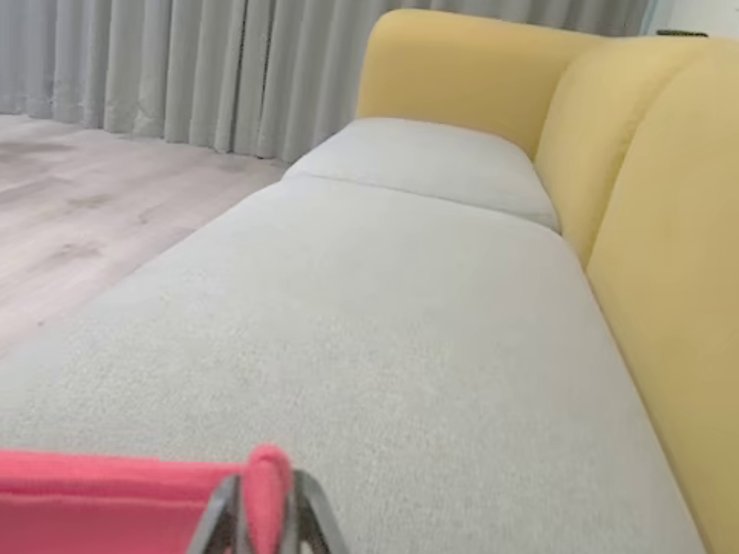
Q1. Give me the depth of the spot at pixel (456, 127). I need it in feet.
A1. ~8.4 feet.

Q2. Let me check the distance from the spot at pixel (19, 391) to the spot at pixel (133, 135). I need it in feet.
A2. ~10.8 feet.

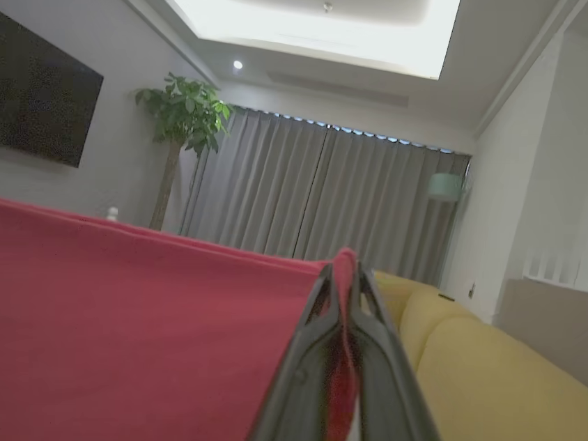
Q3. Give me the depth of the spot at pixel (237, 0). I need it in feet.
A3. ~9.3 feet.

Q4. Let me check the distance from the spot at pixel (38, 156) to the spot at pixel (383, 187). I need it in feet.
A4. ~9.3 feet.

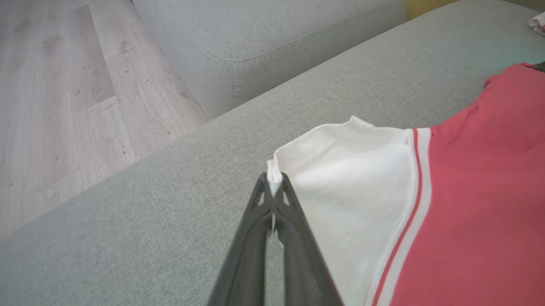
Q5. Give me the depth of the spot at pixel (133, 61). I need it in feet.
A5. ~3.2 feet.

Q6. Let me check the distance from the spot at pixel (410, 42) to the spot at pixel (463, 181). I need it in feet.
A6. ~0.9 feet.

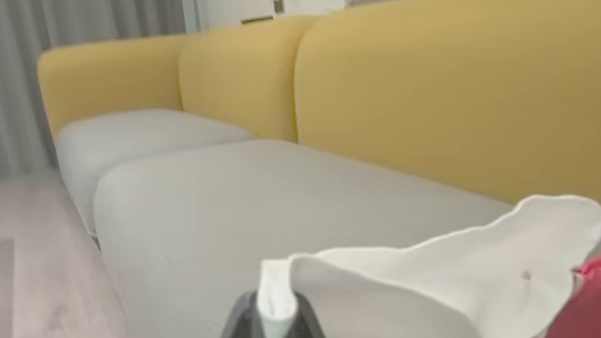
Q7. Give me the depth of the spot at pixel (384, 122). I need it in feet.
A7. ~4.0 feet.

Q8. Let me check the distance from the spot at pixel (384, 122) to the spot at pixel (50, 115). I need it in feet.
A8. ~6.2 feet.

